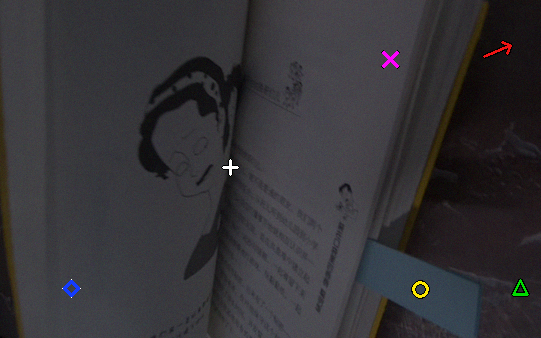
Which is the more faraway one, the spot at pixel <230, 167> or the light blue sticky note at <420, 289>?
The spot at pixel <230, 167> is farther.
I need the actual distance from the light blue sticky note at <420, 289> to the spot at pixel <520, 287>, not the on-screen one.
55 mm
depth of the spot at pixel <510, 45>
Looks like 139 mm.
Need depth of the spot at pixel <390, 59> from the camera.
129 mm or so.
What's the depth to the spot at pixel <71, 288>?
157 mm or so.
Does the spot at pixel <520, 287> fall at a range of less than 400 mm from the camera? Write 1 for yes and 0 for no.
1
